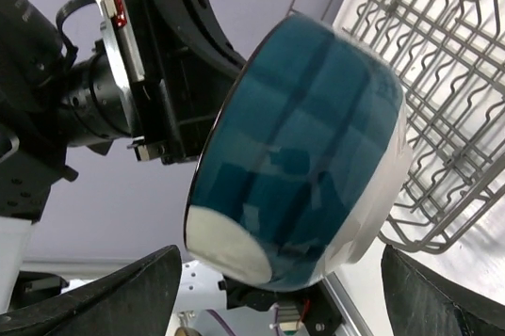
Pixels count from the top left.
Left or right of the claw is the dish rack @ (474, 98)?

Right

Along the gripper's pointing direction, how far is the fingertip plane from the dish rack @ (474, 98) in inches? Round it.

10 inches

